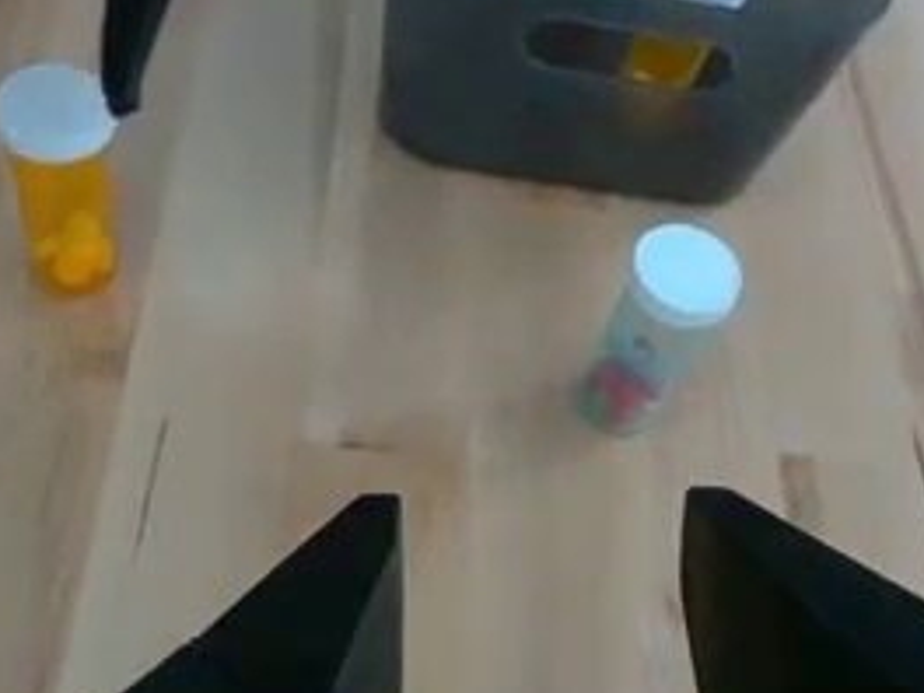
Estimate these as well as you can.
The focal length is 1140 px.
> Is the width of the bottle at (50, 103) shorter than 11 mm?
no
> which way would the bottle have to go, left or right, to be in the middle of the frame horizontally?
right
